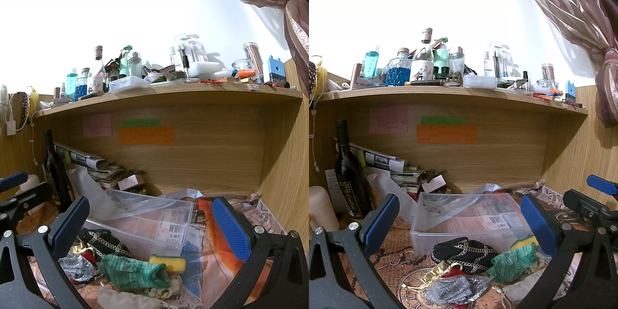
How far does the shelf at pixel 450,95 lie from the point of view of this shot? -> 10.7 inches
Depth to the green knit cloth at pixel 510,261, please. -> 7.2 inches
Compare the depth of the dark wine bottle at pixel 346,171 and the spot at pixel 363,159. Which is farther? -> the spot at pixel 363,159
Would you say the spot at pixel 410,207 sits under 6 inches away from the camera? -> no
is the spot at pixel 472,84 further away than 17 inches from cam -> no
In terms of distance to the camera, which is greater: the spot at pixel 451,204 or the spot at pixel 458,83? -> the spot at pixel 451,204
camera to the spot at pixel 556,63 longer than camera to the spot at pixel 378,176? -> yes
